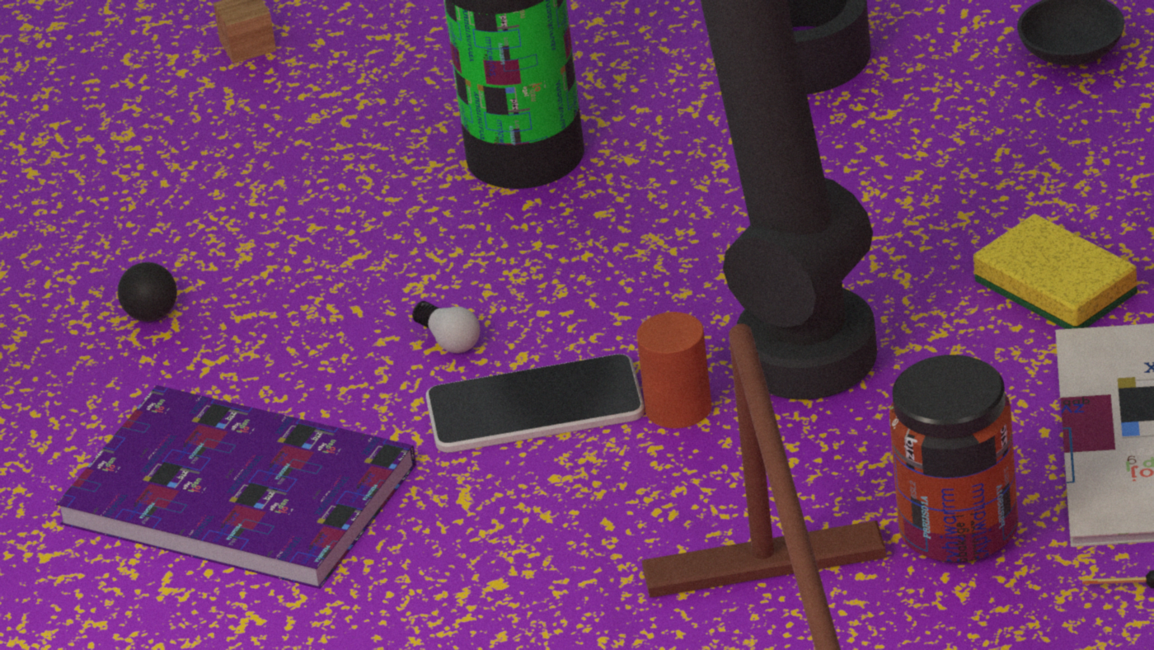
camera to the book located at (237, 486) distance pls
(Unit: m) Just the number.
3.74

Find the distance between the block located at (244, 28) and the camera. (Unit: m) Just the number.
4.17

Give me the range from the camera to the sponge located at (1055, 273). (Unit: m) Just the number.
3.83

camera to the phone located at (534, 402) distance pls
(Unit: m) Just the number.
3.80

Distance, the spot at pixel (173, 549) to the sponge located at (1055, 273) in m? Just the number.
0.65

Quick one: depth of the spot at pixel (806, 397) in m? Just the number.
3.78

